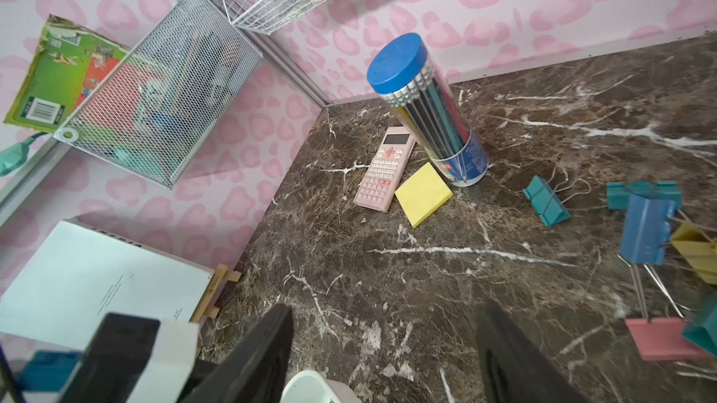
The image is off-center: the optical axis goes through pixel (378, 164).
Where does the pink calculator lie, in mm, relative to the point between the gripper's closed fingertips? Use camera axes x right, y down, z forward.
Answer:
(2, -26, 385)
Using the camera's axis convention (x right, y down, z forward), give the vector in mm that goes from the gripper's fingertips to the blue lid.
Answer:
(17, -144, 169)
Tell me where the teal clip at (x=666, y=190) is, measured from the fingertips: x, y, z in mm, camera axes x right, y down, z forward.
Answer:
(266, -29, 154)
